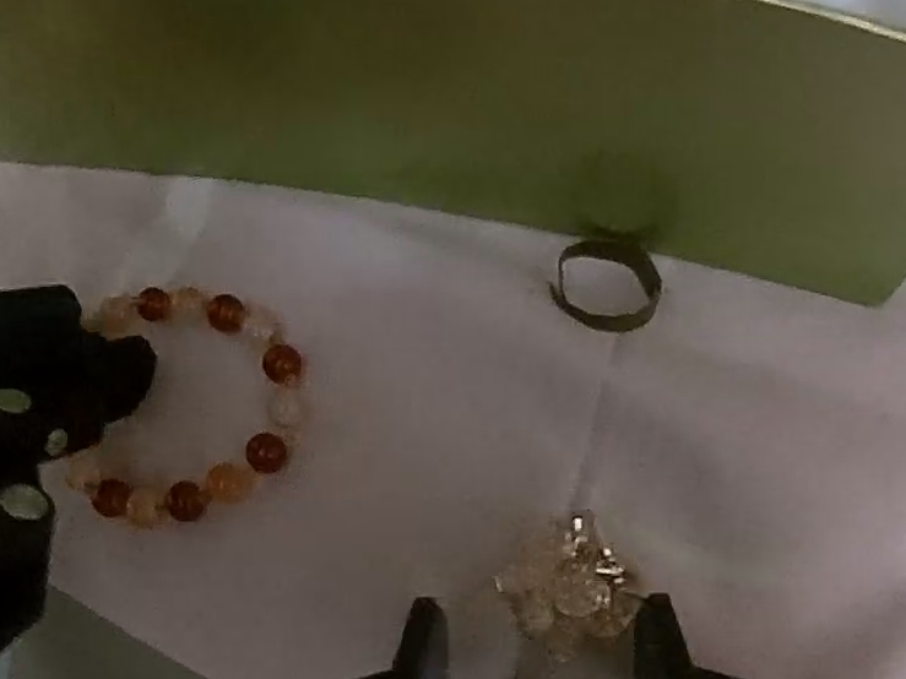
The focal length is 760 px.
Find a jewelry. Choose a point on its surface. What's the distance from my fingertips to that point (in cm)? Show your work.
Where the fingertips would meet: pixel (553, 635), depth ~ 12.9 cm
Jewelry: pixel (568, 590), depth ~ 13.0 cm
Ahead = object depth - fingertip depth = 13.0 - 12.9 = 0.1 cm
Right of the fingertips ~ 0.3 cm
Down from the fingertips ~ -0.8 cm
Distance = sqrt(ahead**2 + right**2 + down**2) = sqrt(0.1**2 + 0.3**2 + (-0.8)**2) = 0.9 cm
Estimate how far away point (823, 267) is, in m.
0.14
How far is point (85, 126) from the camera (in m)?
0.14
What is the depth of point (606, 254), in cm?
14.8
